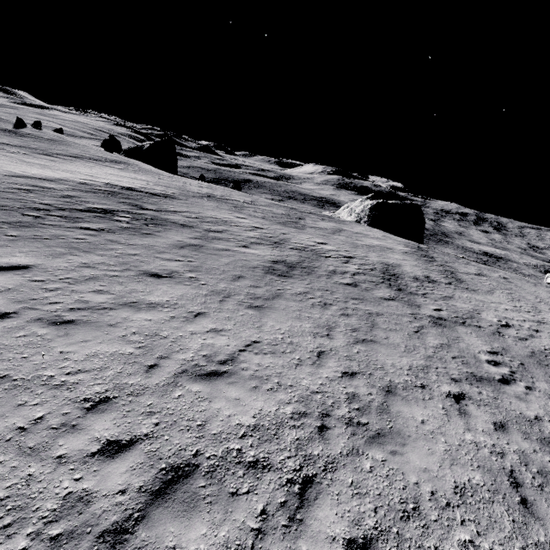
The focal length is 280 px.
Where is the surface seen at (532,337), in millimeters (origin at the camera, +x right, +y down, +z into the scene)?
(13396, 3243, 14312)

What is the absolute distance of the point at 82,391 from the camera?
18.0 ft

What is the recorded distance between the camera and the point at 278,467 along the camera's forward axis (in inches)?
195

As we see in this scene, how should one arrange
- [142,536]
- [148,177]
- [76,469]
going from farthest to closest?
[148,177] → [76,469] → [142,536]

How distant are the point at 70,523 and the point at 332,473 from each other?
13.2 feet

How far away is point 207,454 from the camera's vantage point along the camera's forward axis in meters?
4.88

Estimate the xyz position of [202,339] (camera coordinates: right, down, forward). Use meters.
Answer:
(-2.09, 1.85, 7.93)

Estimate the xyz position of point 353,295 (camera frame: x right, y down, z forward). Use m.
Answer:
(4.07, 1.04, 14.23)

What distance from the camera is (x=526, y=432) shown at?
7395mm

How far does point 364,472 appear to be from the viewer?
5.25 metres

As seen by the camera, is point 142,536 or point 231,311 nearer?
point 142,536

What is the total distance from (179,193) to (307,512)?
97.7ft

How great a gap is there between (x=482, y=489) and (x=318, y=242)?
1931cm

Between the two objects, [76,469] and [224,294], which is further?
[224,294]

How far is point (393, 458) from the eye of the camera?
18.6 ft

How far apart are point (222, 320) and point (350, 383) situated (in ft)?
14.4

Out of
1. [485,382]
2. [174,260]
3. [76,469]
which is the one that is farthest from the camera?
[174,260]

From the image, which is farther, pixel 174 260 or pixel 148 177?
pixel 148 177

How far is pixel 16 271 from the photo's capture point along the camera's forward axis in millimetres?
8977

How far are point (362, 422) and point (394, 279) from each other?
13.9 metres

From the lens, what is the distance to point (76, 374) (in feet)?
19.1

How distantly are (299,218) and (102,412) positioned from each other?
2921 centimetres

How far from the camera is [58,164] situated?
28.2 meters
